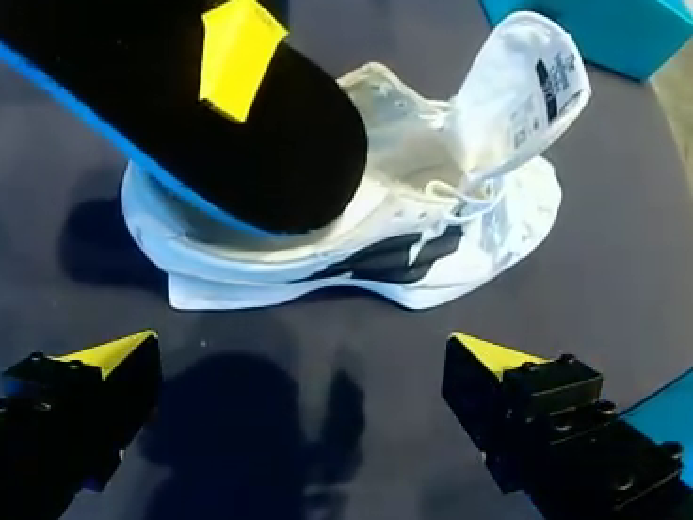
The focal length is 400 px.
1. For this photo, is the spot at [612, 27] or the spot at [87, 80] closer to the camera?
the spot at [87, 80]
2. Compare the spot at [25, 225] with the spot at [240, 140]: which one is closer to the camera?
the spot at [240, 140]
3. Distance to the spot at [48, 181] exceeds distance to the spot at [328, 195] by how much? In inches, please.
roughly 2.5in
